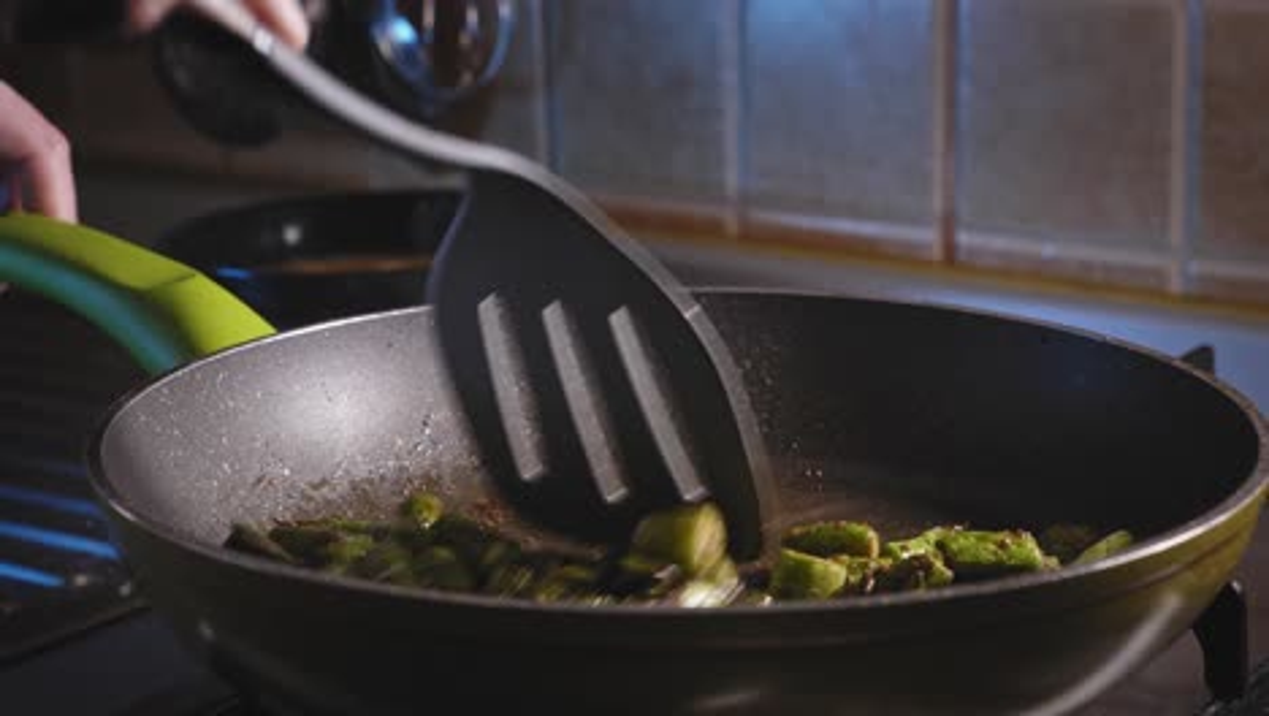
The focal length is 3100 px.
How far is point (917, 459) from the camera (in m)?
1.192
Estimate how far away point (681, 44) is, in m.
1.582
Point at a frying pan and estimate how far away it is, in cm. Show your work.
Position in the image: (318, 250)
Edges: (158, 250), (443, 237)
Apparent span = sqrt((443 - 158)**2 + (250 - 237)**2) = 285 px
Real span ~ 14.0 cm
Distance = focal length * real span / apparent span = 3100 * 14.0 / 285 = 152.3 cm
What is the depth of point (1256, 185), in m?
1.391
